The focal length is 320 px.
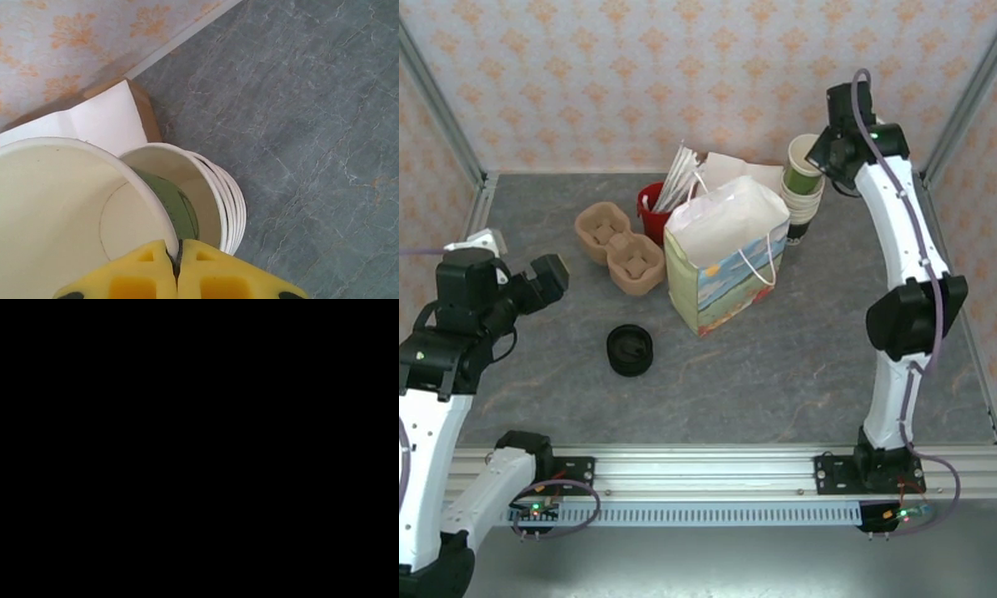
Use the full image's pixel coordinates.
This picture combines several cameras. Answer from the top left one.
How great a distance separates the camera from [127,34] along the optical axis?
14.95 inches

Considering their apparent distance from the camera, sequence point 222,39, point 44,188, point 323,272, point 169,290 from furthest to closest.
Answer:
1. point 222,39
2. point 323,272
3. point 44,188
4. point 169,290

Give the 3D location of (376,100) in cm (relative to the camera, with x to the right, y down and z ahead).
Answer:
(18.1, -5.1, 33.4)

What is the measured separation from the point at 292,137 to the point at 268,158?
0.111 feet

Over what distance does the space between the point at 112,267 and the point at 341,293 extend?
0.31 m

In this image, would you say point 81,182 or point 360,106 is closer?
point 81,182

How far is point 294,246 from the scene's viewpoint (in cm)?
33.3

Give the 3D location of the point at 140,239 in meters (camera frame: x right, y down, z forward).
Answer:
(-0.028, 0.043, 0.151)

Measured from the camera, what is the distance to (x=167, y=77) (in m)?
0.40

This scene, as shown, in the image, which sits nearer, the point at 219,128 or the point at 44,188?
the point at 44,188

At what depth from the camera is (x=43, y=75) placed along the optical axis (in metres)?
0.37

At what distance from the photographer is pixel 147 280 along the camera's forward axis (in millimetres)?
70

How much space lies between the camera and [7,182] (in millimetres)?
106

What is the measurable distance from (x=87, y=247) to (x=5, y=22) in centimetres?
25.4

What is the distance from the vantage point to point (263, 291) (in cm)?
6.5

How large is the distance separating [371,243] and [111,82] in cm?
32.2

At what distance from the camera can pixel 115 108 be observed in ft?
1.19
